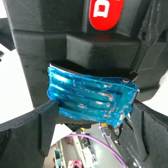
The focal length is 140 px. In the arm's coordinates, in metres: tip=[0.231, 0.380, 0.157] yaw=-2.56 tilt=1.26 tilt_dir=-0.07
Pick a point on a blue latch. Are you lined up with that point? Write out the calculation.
Blue latch: pixel (91, 98)
Going straight down, the gripper lands at: (93, 102)
Gap right in the image ~ 0.020 m
Gap up in the image ~ 0.013 m
Image right, in the arm's axes = (cos(yaw), sin(yaw)) = (cos(-2.56), sin(-2.56)) = (-0.836, -0.549)
Image up, in the arm's axes = (-sin(yaw), cos(yaw)) = (0.549, -0.836)
Move = gap right * image right + gap up * image up = 0.020 * (-0.836, -0.549) + 0.013 * (0.549, -0.836) = (-0.010, -0.022) m
Goal = tip + move = (0.231, 0.380) + (-0.010, -0.022) = (0.221, 0.358) m
Distance to move = sqrt((-0.010)**2 + (-0.022)**2) = 0.024 m
Lined up (within 0.02 m)? 0.024 >= 0.02, so no
